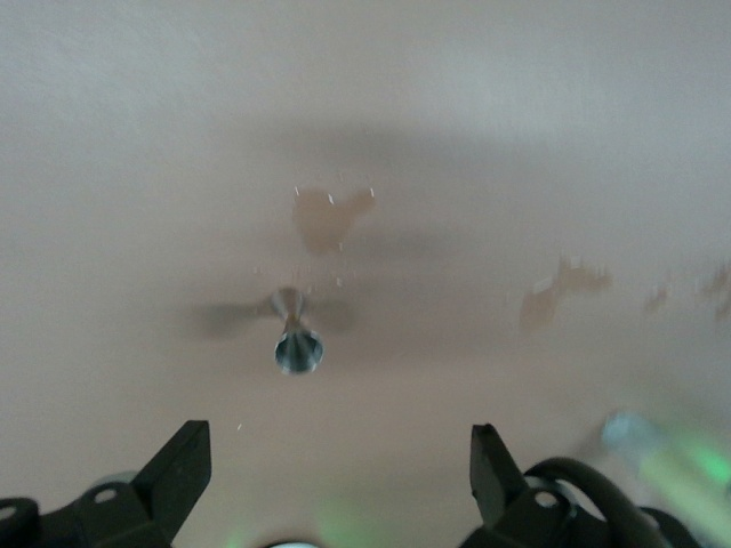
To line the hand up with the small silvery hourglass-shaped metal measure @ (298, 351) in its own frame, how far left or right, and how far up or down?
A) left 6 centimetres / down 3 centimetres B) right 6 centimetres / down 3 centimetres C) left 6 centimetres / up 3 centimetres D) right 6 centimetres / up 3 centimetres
A) left 6 centimetres / down 3 centimetres
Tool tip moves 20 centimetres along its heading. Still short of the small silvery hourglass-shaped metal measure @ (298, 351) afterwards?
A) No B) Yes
B) Yes
